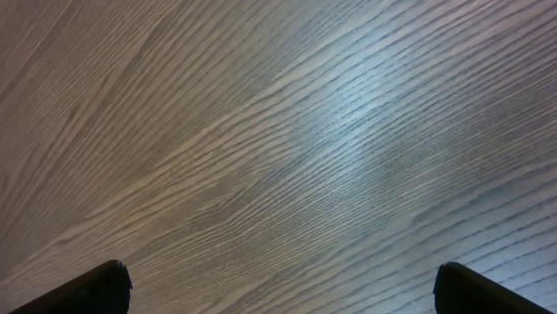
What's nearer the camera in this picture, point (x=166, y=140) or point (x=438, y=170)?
point (x=438, y=170)
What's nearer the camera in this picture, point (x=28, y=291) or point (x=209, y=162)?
point (x=209, y=162)
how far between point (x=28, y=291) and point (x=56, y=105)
29.9cm
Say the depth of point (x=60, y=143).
42.5cm
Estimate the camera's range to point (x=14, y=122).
45.5cm
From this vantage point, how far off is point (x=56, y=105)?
41.8cm
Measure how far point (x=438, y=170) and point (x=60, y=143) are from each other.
44.4cm
